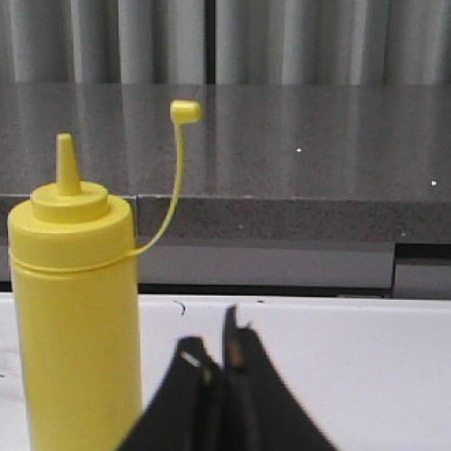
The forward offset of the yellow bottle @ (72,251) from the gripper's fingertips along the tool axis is 0.19m.
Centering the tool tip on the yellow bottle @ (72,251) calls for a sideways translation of 0.07m left.
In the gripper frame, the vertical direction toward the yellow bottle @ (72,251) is down.
